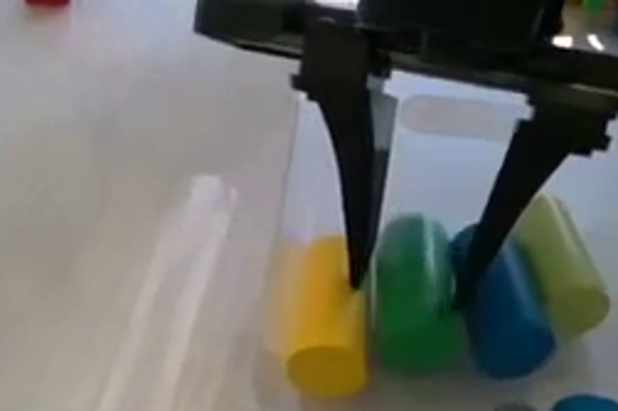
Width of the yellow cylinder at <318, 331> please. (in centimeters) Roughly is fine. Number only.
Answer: 3
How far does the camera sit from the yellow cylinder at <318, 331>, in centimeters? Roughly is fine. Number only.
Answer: 28
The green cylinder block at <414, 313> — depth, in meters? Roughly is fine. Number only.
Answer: 0.29
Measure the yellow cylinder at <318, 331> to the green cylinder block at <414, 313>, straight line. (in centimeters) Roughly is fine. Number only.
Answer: 4
